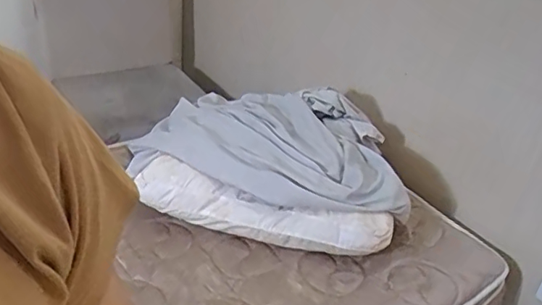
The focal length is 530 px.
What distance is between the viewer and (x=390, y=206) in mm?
1299

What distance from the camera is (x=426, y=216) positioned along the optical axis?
4.926ft

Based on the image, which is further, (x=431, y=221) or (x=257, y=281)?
(x=431, y=221)

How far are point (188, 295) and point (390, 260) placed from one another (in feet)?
1.630

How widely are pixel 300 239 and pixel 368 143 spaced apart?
0.430 meters

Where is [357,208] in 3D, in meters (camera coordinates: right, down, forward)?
(0.208, 0.134, 1.278)

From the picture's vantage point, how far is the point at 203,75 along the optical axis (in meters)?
2.820

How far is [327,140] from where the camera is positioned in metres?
1.418

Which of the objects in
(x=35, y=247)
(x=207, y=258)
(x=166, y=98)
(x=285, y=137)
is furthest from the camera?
(x=166, y=98)

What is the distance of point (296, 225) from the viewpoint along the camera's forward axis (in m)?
1.259

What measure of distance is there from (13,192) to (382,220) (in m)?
1.102

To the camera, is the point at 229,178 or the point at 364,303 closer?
the point at 364,303

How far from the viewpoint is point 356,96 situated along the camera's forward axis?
73.00 inches

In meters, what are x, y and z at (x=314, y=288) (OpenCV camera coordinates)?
(0.098, 0.304, 1.189)

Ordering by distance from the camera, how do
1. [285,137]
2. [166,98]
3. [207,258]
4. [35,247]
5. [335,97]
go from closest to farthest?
[35,247]
[207,258]
[285,137]
[335,97]
[166,98]

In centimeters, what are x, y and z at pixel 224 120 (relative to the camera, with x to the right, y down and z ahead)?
(-13.2, -9.0, 150.7)

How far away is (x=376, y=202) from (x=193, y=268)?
1.530ft

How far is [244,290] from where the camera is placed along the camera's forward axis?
1.180 meters

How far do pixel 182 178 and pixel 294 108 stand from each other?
40.3cm

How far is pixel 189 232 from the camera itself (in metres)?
1.329

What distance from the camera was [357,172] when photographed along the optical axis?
132.7 cm

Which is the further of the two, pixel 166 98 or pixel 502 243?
pixel 166 98

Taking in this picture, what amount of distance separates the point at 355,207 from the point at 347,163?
12.7 cm
